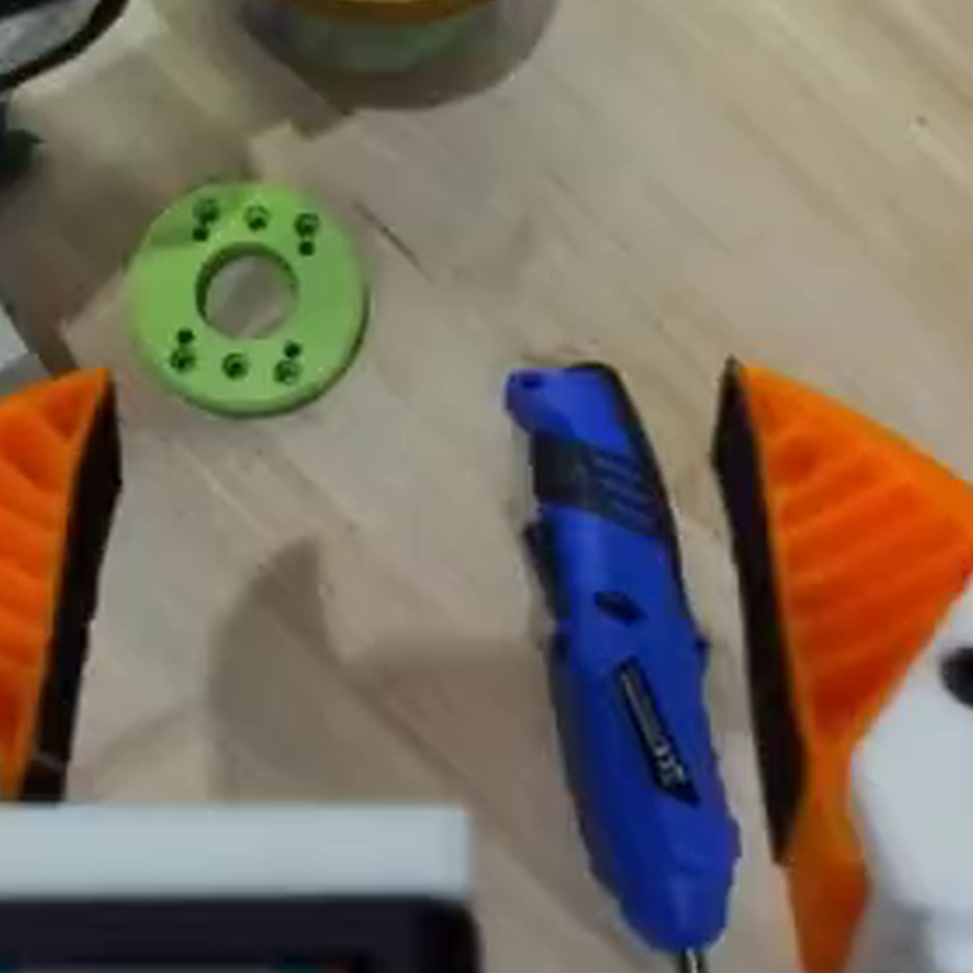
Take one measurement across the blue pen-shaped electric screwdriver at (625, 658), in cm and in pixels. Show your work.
True span ≈ 5.8 cm
Edges: (551, 671), (710, 644)
Span in the image = √((710 - 551)² + (671 - 644)²) = 161 px
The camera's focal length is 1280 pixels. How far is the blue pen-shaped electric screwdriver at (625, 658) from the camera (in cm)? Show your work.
Depth = focal length × true span / span in the image = 1280 × 5.8 / 161 = 46.1 cm
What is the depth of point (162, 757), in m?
0.46
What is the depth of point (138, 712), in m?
0.46
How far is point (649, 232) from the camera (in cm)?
51.6
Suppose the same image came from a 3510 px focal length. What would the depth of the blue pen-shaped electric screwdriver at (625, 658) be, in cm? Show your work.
Depth = focal length × true span / span in the image = 3510 × 5.8 / 161 = 126.4 cm
